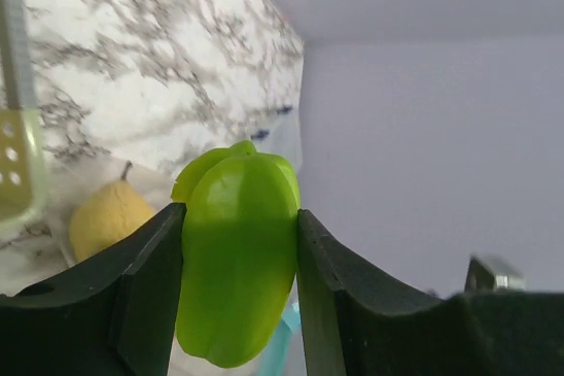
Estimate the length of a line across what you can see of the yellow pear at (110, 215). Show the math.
Actual span: about 7.2 cm
Endpoints: (73, 250), (136, 193)
Span in the image = sqrt((136 - 73)^2 + (250 - 193)^2) = 85 px
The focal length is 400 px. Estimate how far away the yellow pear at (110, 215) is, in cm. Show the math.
Distance = focal length * actual span / span in the image = 400 * 7.2 / 85 = 33.9 cm
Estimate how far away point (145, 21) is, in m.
0.44
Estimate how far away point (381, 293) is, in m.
0.07
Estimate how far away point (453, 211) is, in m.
0.81
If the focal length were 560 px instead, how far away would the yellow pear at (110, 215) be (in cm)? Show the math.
Distance = focal length * actual span / span in the image = 560 * 7.2 / 85 = 47.4 cm
